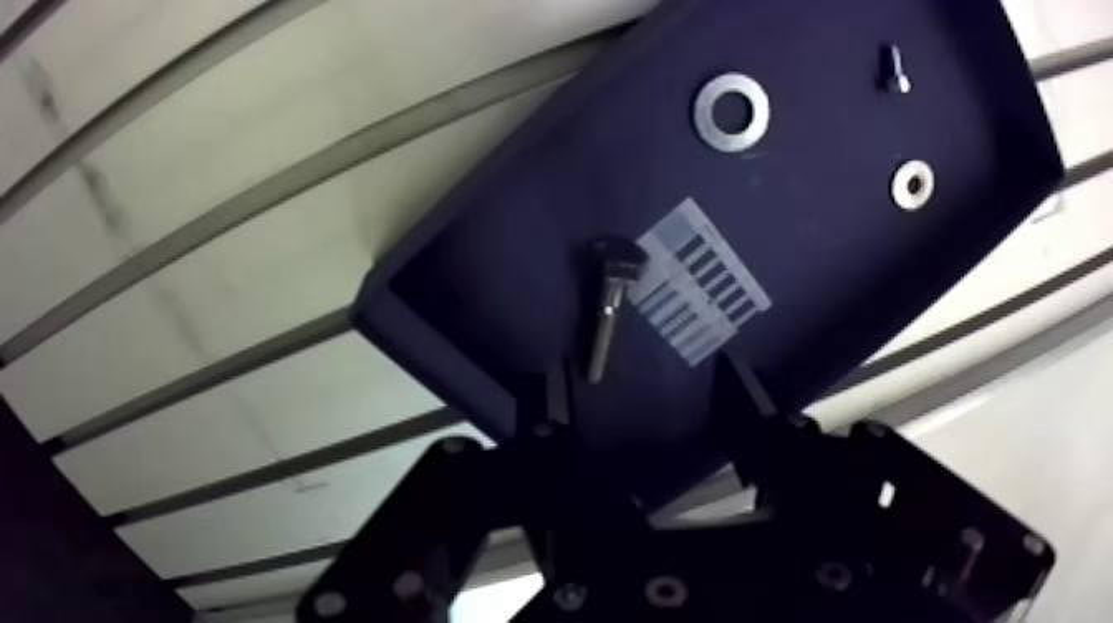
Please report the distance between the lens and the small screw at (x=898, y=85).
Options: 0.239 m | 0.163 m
0.163 m

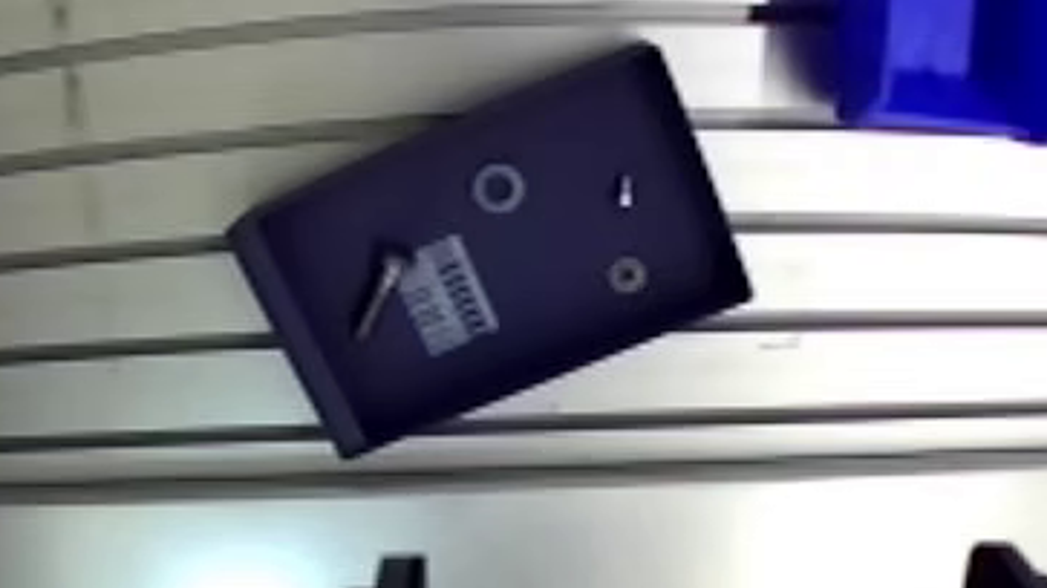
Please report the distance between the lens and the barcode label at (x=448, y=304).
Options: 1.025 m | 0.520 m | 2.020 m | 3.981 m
0.520 m

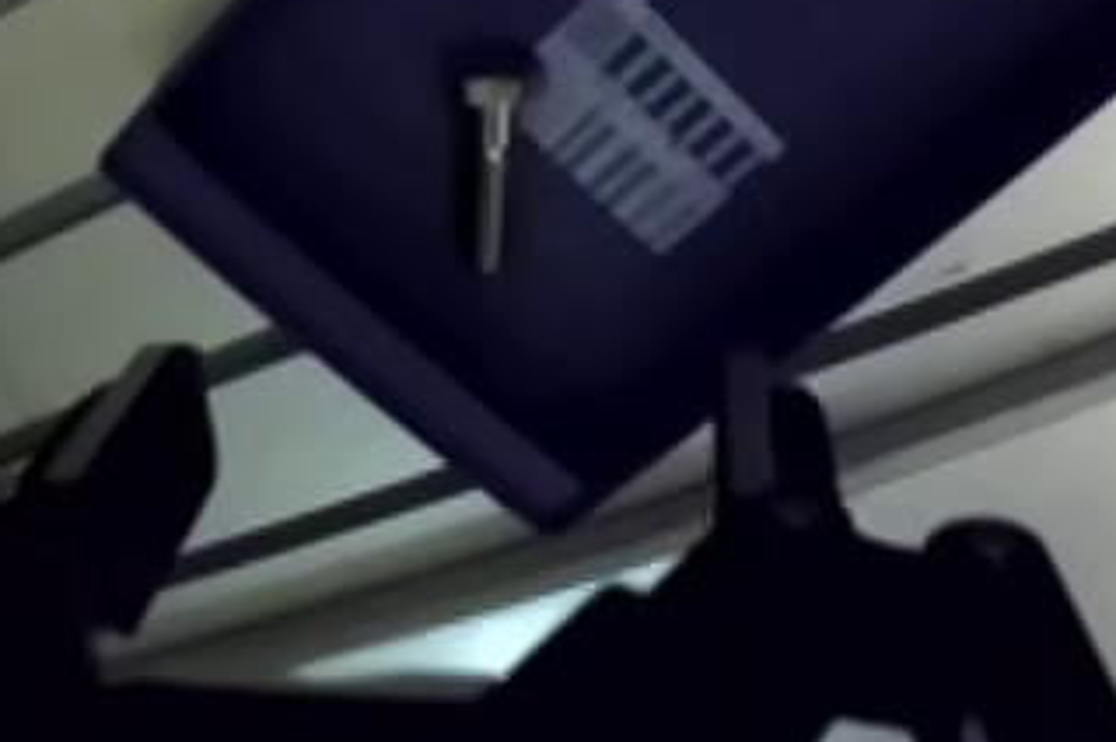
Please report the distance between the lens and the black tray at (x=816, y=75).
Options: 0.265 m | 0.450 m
0.265 m

